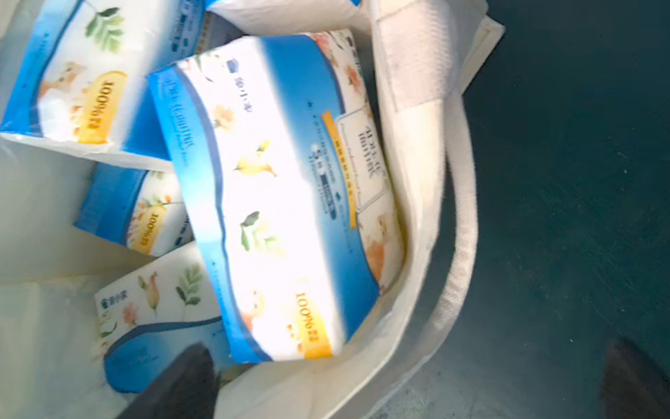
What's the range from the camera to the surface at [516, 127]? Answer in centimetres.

39.3 cm

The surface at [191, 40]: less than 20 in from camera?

Yep

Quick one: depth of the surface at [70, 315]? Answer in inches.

12.7 in

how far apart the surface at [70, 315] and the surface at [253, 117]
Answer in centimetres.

19.3 cm

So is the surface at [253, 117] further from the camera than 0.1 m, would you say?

Yep

